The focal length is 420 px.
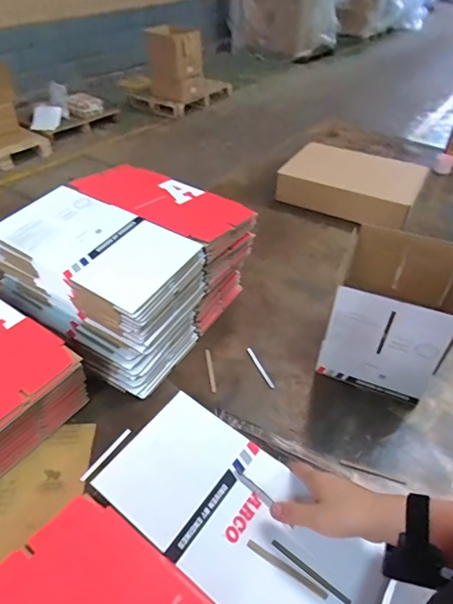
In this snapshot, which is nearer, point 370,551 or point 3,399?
point 370,551

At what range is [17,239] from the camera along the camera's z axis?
657mm

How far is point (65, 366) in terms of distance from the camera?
55.8cm

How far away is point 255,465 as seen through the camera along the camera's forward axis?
0.531 m

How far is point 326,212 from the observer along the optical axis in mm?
1091

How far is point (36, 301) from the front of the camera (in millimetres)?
727

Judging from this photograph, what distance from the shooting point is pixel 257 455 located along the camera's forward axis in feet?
1.771

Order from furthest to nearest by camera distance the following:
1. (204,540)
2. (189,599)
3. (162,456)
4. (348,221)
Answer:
1. (348,221)
2. (162,456)
3. (204,540)
4. (189,599)

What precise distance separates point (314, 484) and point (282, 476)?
0.056 meters

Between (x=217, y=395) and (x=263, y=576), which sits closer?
(x=263, y=576)

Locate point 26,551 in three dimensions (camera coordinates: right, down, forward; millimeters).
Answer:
(-217, 270, 449)

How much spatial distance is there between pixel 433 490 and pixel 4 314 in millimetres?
666

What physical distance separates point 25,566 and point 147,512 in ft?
0.438

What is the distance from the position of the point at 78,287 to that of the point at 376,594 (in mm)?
524

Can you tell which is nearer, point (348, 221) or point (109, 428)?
point (109, 428)

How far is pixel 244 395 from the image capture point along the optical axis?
2.288 ft

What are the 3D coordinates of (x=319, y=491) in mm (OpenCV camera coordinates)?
(104, 212, 465)

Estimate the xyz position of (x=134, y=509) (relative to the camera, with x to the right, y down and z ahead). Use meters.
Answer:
(-0.109, 0.248, 0.495)

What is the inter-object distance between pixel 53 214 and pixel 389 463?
0.658 m

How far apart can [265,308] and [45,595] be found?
1.901ft

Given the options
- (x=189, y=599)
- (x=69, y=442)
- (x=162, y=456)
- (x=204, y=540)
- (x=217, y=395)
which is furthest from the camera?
(x=217, y=395)

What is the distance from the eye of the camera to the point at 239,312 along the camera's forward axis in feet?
2.791

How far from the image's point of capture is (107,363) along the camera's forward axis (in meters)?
0.664
